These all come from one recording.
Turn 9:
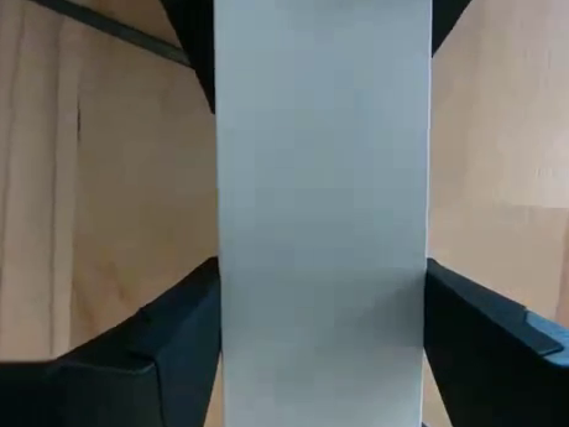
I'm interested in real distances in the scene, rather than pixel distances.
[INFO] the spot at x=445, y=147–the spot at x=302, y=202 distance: 77 millimetres
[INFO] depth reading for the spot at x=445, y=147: 137 millimetres
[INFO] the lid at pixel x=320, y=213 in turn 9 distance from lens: 84 millimetres
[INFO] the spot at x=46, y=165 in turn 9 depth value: 126 millimetres
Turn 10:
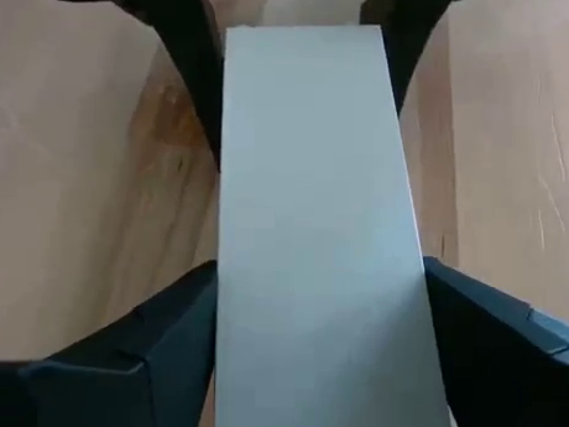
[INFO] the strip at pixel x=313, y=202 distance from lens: 103 millimetres
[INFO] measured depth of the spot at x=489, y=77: 171 millimetres
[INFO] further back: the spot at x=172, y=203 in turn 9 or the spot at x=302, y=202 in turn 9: the spot at x=172, y=203 in turn 9
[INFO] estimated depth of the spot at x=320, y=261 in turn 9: 85 millimetres
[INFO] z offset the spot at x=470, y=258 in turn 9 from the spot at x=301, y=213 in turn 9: 61 millimetres
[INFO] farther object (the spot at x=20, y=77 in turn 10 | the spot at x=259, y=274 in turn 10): the spot at x=20, y=77 in turn 10
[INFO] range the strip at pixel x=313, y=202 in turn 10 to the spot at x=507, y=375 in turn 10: 56 millimetres
